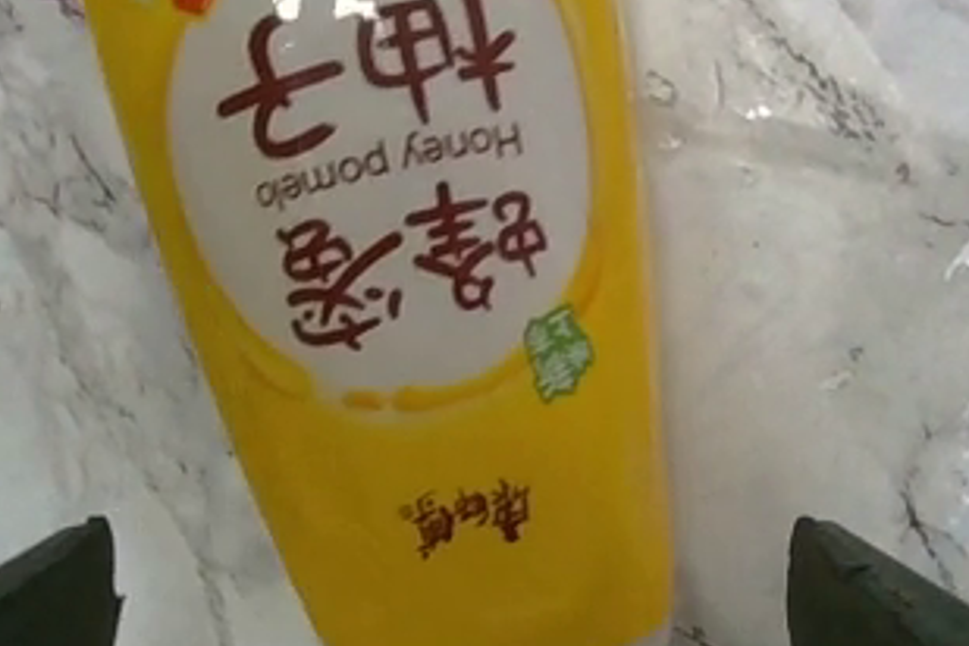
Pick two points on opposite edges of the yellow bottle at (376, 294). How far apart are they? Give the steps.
True span ≈ 5.7 cm
Edges: (195, 339), (640, 230)
Span in the image = √((640 - 195)² + (339 - 230)²) = 458 px
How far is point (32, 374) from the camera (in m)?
0.212
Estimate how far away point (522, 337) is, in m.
0.145
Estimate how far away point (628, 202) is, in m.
0.155
